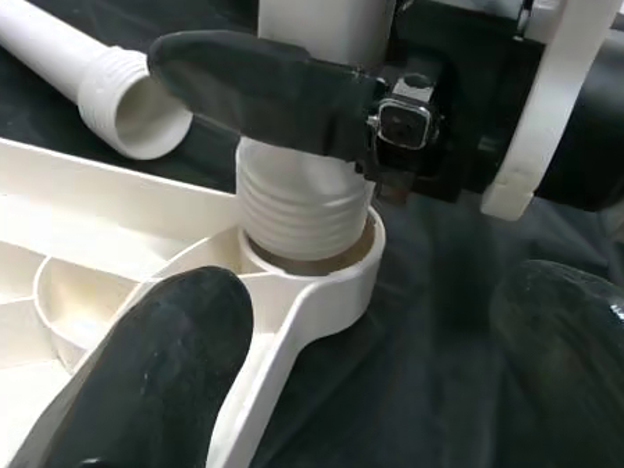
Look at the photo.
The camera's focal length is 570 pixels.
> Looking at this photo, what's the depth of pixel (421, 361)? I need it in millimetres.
192 millimetres
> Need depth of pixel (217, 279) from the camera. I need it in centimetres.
9.0 centimetres
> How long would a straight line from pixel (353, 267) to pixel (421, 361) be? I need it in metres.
0.043 metres
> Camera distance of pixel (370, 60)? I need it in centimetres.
13.0 centimetres
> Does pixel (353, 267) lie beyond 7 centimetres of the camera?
Yes
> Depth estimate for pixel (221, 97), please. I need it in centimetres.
13.0 centimetres
